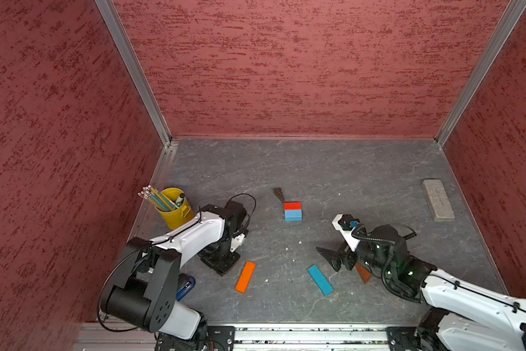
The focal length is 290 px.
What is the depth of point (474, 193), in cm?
106.1
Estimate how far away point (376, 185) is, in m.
1.085
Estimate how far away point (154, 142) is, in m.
1.191
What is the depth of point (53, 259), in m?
0.680
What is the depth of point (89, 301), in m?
0.806
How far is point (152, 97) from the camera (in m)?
1.097
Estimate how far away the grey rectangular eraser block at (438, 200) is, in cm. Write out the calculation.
Physical size ~ 16.1 cm
Endpoints: (430, 179), (445, 220)
Apparent size = sqrt((445 - 430)**2 + (220 - 179)**2) = 44 px
Distance from the camera = focal length * physical size / apparent size = 290 * 16.1 / 44 = 106.1 cm
